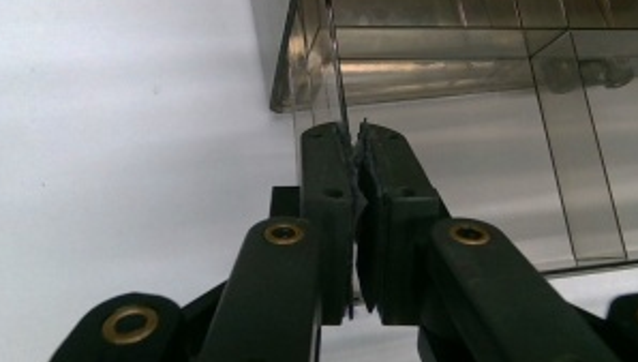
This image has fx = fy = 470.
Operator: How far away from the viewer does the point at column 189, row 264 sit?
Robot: Its depth is about 14.1 cm.
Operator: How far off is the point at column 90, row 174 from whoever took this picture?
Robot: 14.3 cm, roughly.
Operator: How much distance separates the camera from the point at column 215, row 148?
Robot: Its depth is about 15.4 cm.
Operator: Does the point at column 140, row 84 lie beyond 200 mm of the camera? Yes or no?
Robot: no
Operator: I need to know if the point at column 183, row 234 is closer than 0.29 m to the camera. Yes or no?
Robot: yes
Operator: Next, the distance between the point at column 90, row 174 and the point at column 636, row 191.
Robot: Somewhere around 20.0 cm.
